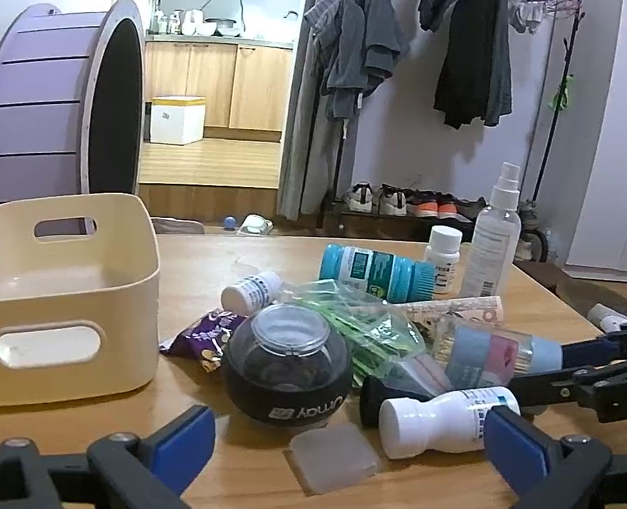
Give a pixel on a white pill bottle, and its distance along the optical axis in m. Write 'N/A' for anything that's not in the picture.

(447, 421), 0.23 meters

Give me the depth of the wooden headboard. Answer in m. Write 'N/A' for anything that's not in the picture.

N/A

